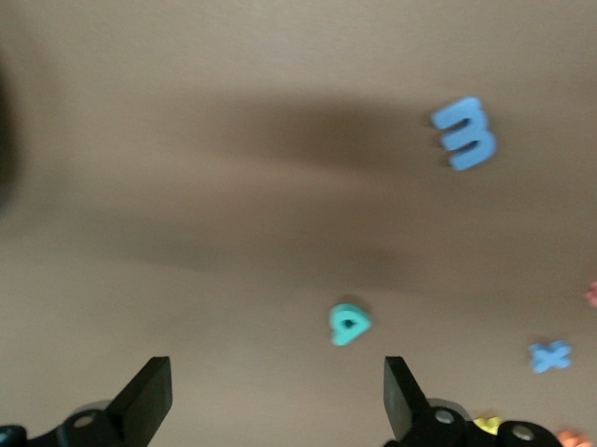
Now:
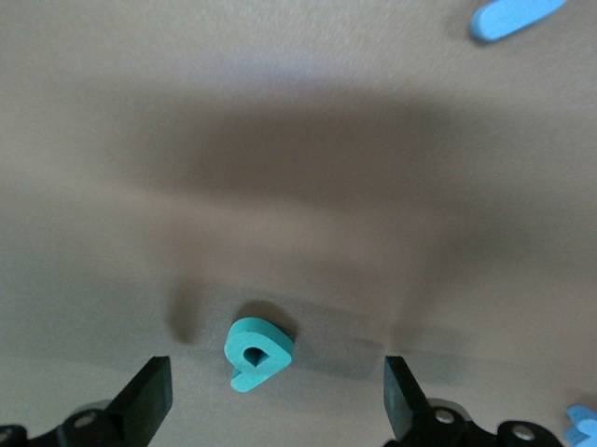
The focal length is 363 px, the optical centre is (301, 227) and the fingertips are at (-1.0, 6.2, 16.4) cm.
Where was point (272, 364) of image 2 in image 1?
[359, 328]
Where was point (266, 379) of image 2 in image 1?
[355, 337]
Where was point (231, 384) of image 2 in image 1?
[333, 340]
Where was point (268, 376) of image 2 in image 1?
[356, 336]
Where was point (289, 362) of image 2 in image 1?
[369, 326]
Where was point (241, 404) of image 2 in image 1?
[337, 354]
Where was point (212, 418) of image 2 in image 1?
[318, 364]
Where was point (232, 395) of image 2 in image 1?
[331, 347]
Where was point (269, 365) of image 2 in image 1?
[356, 329]
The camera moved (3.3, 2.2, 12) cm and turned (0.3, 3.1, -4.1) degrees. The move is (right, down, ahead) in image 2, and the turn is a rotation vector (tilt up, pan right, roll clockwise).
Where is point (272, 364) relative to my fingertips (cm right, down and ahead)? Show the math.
Match in image 1: (359, 328)
Lens distortion: small
With the camera's turn undone = (359, 328) rotated by (-0.3, -3.1, 4.1) degrees = (332, 333)
Shift in x = 332 - 272 = 60 px
Pixels from centre = 332 - 301 = 31 px
Depth = (focal length × move right - pixels from centre × move ahead) / shift = (363 × 3.3 - 31 × 12) / 60 = (1197.9 - 372) / 60 = 825.9 / 60 = 13.8 cm
Right of the camera = (x - centre x) × depth / focal length = (272 - 301) × 13.8 / 363 = -1.1 cm
Down from the camera = (y - centre y) × depth / focal length = (364 - 227) × 13.8 / 363 = 5.2 cm
Offset = (right, down, depth) - fingertips = (-1.1, 5.2, 13.8) - (-1.0, 6.2, 16.4) = (-0.1, -1.0, -2.6) cm
Between the fingers? maybe
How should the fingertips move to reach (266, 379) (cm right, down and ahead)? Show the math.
Match in image 1: (355, 337)
Lens distortion: small
With the camera's turn undone = (355, 337) rotated by (-0.3, -3.1, 4.1) degrees = (327, 341)
Shift in x = 327 - 266 = 61 px
Pixels from centre = 327 - 301 = 26 px
Depth = (focal length × move right - pixels from centre × move ahead) / shift = (363 × 3.3 - 26 × 12) / 61 = (1197.9 - 312) / 61 = 885.9 / 61 = 14.5 cm
Right of the camera = (x - centre x) × depth / focal length = (266 - 301) × 14.5 / 363 = -1.4 cm
Down from the camera = (y - centre y) × depth / focal length = (379 - 227) × 14.5 / 363 = 6.1 cm
Offset = (right, down, depth) - fingertips = (-1.4, 6.1, 14.5) - (-1.0, 6.2, 16.4) = (-0.4, -0.1, -1.9) cm
Between the fingers? yes
